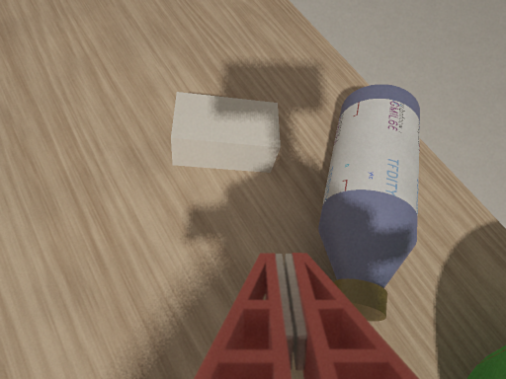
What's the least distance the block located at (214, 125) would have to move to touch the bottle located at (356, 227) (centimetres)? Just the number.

4

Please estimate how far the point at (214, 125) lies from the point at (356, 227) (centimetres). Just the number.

11

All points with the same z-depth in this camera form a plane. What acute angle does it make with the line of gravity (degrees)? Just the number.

59

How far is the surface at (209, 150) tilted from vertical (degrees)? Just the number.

0

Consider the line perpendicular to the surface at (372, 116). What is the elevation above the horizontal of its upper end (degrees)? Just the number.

60

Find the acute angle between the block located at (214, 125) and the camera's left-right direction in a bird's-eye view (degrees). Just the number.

1

